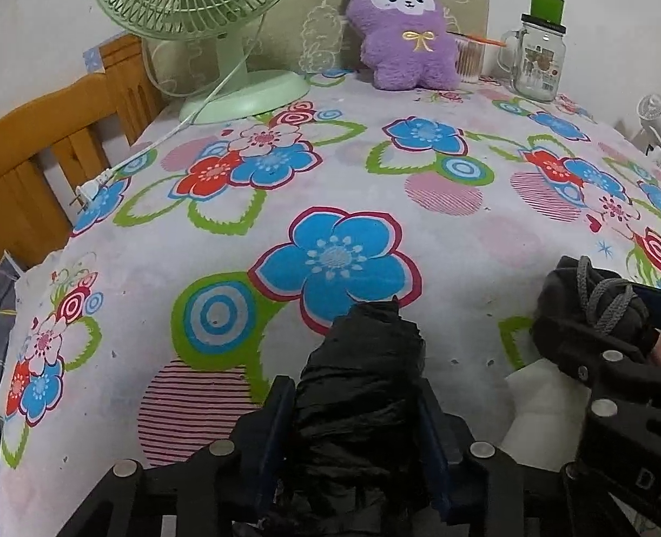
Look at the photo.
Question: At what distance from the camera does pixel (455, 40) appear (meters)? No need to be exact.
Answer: About 0.40 m

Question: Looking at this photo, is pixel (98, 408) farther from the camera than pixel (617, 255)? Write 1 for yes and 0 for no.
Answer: 0

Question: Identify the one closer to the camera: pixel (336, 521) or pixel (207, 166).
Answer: Pixel (336, 521)

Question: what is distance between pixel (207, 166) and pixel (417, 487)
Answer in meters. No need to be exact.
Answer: About 0.27 m

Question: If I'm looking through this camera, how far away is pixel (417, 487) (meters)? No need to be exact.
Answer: About 0.09 m

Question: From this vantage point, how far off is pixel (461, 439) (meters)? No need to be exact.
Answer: About 0.08 m

